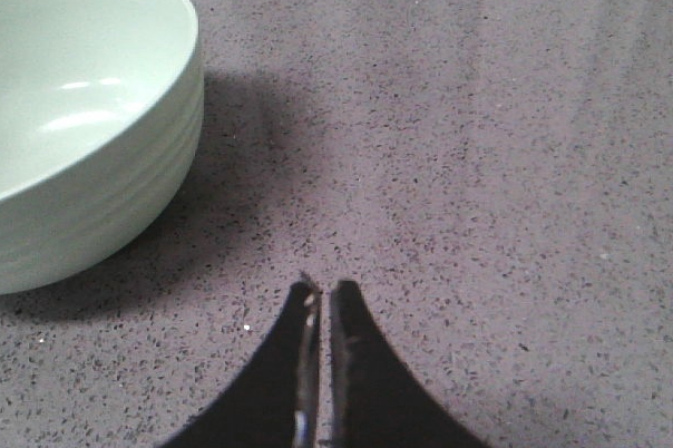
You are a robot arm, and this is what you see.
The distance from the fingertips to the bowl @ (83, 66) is 28.2cm.
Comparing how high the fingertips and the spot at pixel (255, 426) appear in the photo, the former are higher.
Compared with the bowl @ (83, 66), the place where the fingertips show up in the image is lower.
